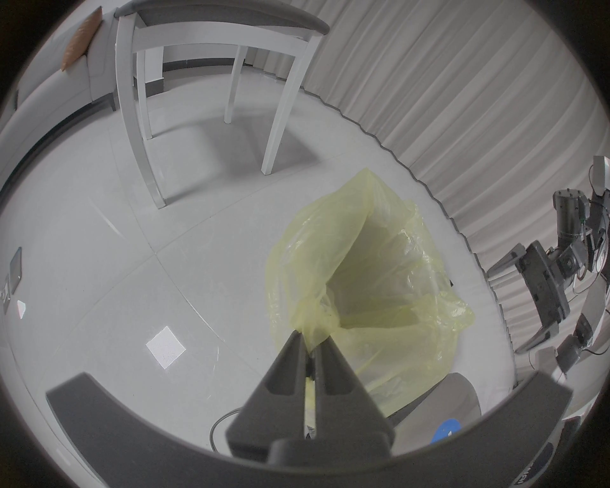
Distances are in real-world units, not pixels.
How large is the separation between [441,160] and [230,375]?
61.31 inches

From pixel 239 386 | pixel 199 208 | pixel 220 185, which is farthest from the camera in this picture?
pixel 220 185

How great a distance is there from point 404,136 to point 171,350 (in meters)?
1.64

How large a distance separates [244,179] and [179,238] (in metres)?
0.26

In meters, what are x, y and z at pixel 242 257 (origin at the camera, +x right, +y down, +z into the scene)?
(-0.146, 0.029, 0.372)

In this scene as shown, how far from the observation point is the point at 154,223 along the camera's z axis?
31.3 centimetres

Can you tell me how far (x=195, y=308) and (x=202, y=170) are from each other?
1.310 feet

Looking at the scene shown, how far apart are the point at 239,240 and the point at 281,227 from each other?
12.2 cm

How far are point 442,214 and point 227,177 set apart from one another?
56.86 inches

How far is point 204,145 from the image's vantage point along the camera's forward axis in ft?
1.55

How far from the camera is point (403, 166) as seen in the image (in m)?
1.11

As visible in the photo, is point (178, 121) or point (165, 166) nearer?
point (165, 166)

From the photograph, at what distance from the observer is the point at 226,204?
413mm

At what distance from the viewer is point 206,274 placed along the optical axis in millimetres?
323

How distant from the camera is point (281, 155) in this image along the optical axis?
59.1 centimetres

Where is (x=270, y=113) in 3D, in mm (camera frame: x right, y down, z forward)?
(-188, -718, 738)

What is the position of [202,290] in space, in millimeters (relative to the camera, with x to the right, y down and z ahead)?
(-216, 97, 306)

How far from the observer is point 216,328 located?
11.20 inches

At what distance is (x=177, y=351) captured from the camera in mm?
232

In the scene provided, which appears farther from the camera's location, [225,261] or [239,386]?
[225,261]

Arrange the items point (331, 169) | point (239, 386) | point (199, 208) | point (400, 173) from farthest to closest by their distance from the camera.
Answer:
point (400, 173) > point (331, 169) > point (199, 208) > point (239, 386)

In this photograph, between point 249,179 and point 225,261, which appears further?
point 249,179

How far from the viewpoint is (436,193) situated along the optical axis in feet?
3.38
